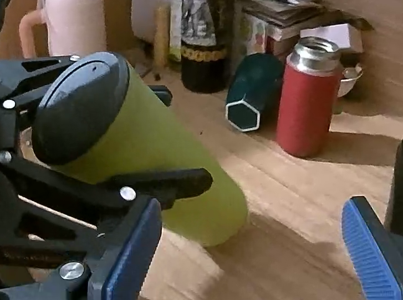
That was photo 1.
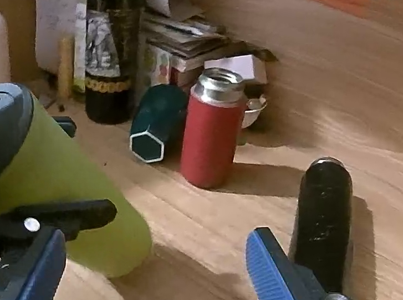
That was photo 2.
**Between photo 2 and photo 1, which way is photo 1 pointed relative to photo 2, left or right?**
Left

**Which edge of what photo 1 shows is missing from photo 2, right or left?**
Left

